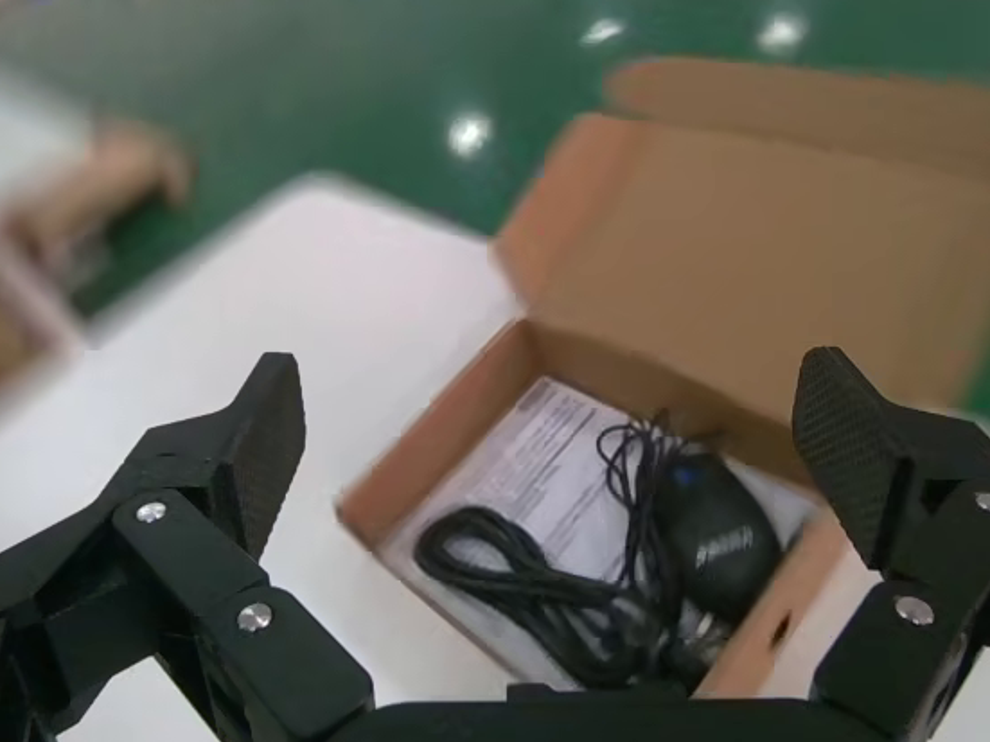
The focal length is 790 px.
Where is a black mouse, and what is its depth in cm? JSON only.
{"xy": [710, 518], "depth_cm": 41.3}
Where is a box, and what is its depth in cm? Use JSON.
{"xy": [789, 212], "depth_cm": 47.1}
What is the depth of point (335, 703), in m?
0.070
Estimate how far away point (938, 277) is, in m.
0.411
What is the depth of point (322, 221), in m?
0.831
